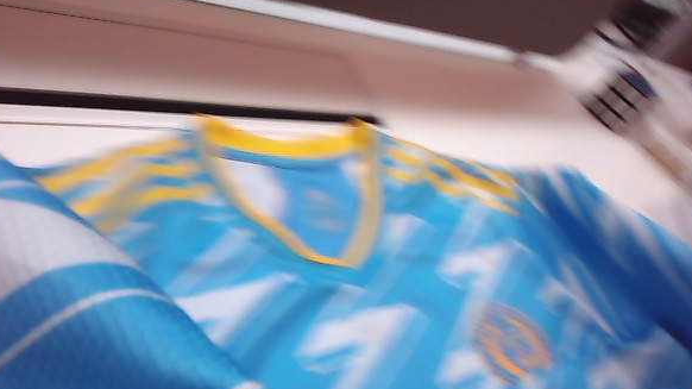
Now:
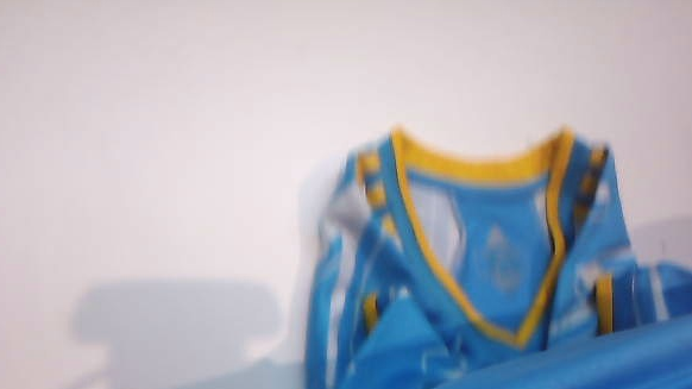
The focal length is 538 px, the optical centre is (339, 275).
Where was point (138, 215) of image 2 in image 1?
out of view
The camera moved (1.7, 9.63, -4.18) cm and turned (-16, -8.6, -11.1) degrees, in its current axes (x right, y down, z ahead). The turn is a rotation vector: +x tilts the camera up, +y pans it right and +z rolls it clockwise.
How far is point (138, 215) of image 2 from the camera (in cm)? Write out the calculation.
In image 1: out of view, so can't triangulate
Depth by eye ~ 24.9 cm
